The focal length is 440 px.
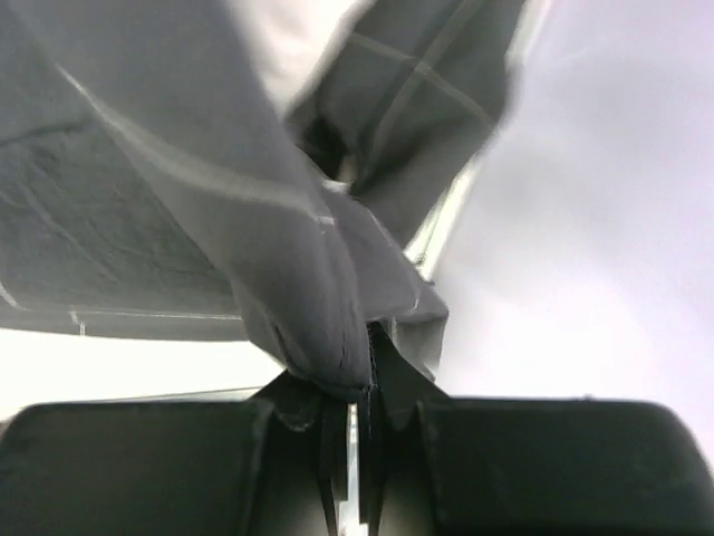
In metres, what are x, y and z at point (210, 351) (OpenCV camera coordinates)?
(-0.102, 0.060, 0.308)

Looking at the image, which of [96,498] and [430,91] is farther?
[430,91]

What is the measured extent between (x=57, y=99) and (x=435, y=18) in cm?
17.7

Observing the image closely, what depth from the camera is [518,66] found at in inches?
11.43

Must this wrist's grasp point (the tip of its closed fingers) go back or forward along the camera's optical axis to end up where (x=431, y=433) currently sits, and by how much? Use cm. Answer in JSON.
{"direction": "back", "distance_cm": 11.5}

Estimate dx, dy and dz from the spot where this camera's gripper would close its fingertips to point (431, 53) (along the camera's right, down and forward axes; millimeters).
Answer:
(42, -129, 75)

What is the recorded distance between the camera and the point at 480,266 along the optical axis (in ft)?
1.089

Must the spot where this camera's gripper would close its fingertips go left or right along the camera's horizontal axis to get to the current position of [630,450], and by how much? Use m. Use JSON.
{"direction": "right", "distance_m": 0.023}

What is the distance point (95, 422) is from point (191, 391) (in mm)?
318

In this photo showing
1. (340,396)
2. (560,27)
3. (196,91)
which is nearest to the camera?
(340,396)

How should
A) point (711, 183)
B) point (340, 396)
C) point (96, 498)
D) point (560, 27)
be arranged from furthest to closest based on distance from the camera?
point (560, 27), point (711, 183), point (340, 396), point (96, 498)

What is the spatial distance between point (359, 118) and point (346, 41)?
40 millimetres

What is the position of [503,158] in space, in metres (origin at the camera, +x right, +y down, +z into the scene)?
(0.106, -0.077, 0.312)

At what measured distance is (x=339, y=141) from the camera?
23.6cm

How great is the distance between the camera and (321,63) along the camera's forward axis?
8.95 inches

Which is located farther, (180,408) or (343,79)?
(343,79)

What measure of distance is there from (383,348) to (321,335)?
18 mm

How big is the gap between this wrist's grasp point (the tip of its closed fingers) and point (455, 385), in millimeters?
241

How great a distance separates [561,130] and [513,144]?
3.8cm

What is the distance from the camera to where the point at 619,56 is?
0.777 feet

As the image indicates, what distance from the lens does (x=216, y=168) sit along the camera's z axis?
113 millimetres

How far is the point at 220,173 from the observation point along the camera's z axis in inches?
4.42

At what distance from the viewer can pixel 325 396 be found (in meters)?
0.082

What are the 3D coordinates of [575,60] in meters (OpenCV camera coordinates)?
(0.132, -0.123, 0.261)

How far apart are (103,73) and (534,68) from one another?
0.257 meters

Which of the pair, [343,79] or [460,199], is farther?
[460,199]

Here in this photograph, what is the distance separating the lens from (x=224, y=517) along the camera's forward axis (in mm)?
30
